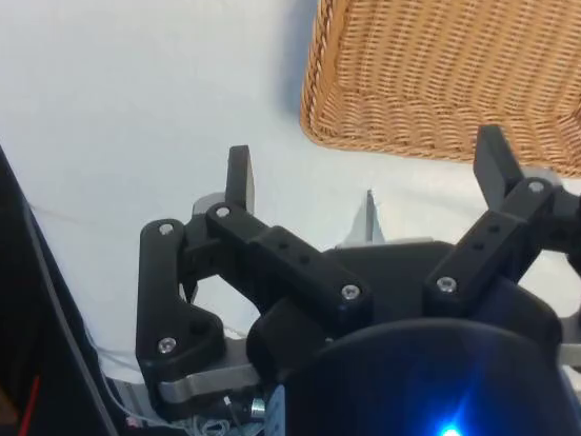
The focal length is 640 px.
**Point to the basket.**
(453, 68)

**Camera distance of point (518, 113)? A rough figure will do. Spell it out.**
Six hundred twenty-two millimetres.

